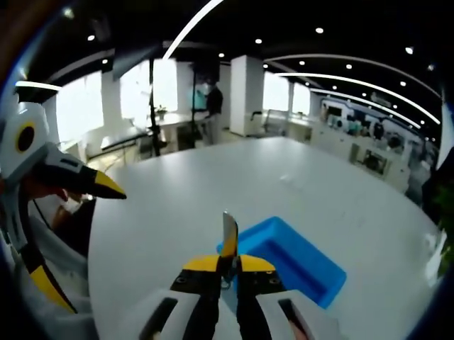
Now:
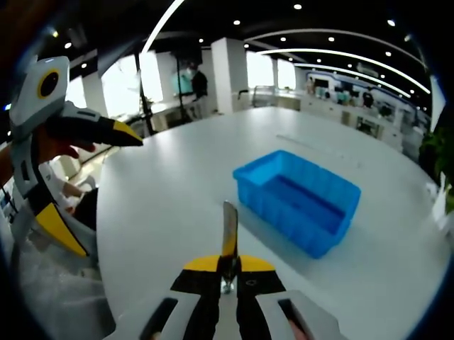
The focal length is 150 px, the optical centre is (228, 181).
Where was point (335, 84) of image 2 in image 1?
[348, 113]
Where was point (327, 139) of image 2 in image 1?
[332, 188]
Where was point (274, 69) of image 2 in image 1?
[290, 93]
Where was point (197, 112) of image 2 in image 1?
[208, 129]
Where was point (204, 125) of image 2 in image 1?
[211, 152]
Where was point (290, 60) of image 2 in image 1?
[306, 85]
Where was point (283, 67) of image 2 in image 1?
[299, 91]
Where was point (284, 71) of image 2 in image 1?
[299, 95]
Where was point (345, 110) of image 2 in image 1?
[355, 142]
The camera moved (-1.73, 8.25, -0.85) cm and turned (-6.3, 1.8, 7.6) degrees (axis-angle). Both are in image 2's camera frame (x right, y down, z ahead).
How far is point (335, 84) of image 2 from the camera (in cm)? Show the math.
Match in image 1: (348, 113)
Lens distortion: too large to triangulate
Depth by eye: about 304.9 cm
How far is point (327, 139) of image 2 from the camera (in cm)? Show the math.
Match in image 1: (332, 188)
Lens distortion: too large to triangulate
Depth by eye: about 45.8 cm
